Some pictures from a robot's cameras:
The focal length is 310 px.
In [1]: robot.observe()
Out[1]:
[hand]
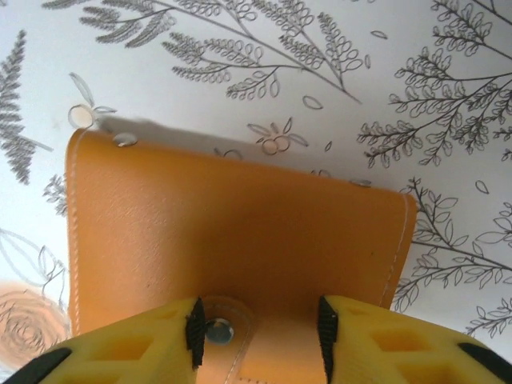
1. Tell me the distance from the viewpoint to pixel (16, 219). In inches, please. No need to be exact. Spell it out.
Four inches
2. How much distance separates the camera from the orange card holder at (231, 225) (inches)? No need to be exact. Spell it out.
Four inches
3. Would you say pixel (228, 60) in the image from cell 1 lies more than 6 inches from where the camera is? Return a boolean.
False
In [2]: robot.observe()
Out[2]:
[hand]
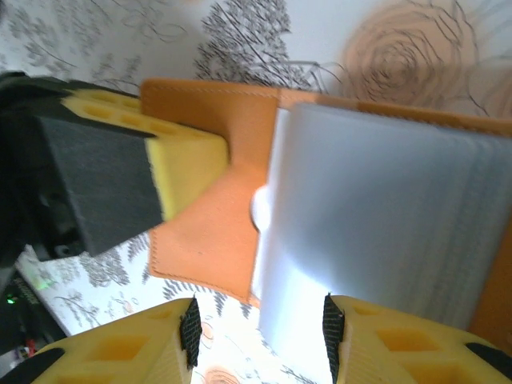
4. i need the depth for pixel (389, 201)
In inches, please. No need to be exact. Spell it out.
Four inches
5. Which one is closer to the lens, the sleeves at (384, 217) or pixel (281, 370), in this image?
The sleeves at (384, 217)
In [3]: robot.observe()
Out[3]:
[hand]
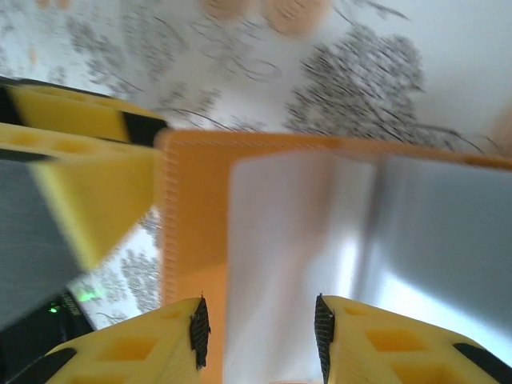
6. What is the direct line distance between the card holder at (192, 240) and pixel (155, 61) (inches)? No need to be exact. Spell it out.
Five inches
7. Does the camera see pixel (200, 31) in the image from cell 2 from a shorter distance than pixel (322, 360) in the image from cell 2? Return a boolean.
False
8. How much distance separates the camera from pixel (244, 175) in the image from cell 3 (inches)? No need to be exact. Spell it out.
Four inches
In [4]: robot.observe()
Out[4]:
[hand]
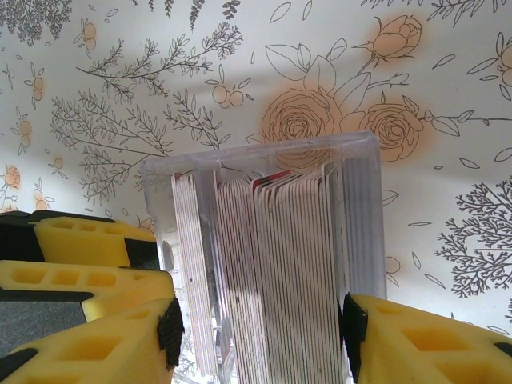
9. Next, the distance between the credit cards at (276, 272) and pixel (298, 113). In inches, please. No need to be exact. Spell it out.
Three inches
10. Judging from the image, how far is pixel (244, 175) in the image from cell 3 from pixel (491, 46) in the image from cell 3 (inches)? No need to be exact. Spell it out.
Three inches
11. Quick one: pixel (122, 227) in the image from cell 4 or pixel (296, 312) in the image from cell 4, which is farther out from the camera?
Pixel (122, 227) in the image from cell 4
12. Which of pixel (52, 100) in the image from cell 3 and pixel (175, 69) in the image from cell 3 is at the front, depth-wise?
Pixel (52, 100) in the image from cell 3
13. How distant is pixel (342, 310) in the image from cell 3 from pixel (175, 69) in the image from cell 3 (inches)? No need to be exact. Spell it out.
Six inches
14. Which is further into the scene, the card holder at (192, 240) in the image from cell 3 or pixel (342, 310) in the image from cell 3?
The card holder at (192, 240) in the image from cell 3
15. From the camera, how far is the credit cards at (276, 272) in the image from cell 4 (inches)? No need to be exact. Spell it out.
Four inches
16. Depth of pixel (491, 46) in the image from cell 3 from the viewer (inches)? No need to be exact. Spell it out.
Four inches
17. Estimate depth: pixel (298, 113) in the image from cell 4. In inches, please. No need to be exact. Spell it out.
Six inches
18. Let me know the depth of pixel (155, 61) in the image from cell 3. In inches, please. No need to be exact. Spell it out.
Seven inches
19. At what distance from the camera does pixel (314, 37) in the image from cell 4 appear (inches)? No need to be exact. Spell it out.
Six inches
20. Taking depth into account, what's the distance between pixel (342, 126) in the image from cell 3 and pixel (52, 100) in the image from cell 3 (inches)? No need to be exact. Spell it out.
Five inches
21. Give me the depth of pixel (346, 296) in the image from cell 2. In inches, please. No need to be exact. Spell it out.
Three inches
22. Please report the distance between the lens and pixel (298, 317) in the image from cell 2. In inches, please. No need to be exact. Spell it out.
Five inches
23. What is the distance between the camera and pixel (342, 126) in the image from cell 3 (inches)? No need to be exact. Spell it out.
Five inches
